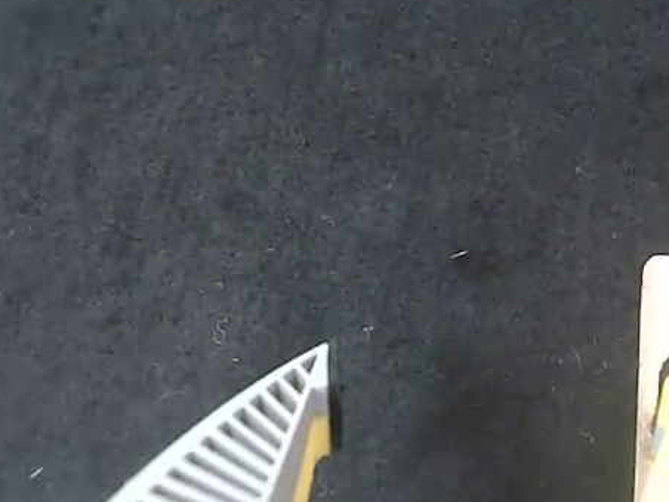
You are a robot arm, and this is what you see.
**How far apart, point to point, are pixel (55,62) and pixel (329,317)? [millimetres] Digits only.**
117

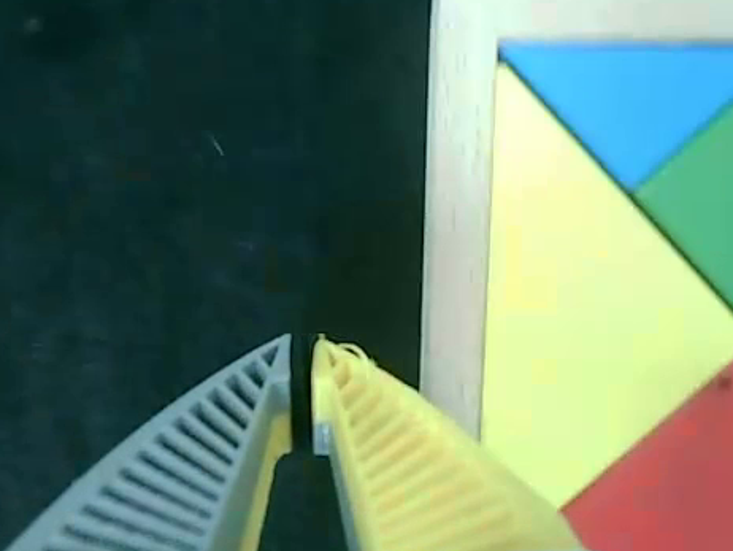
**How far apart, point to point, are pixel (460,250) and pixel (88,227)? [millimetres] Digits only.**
68

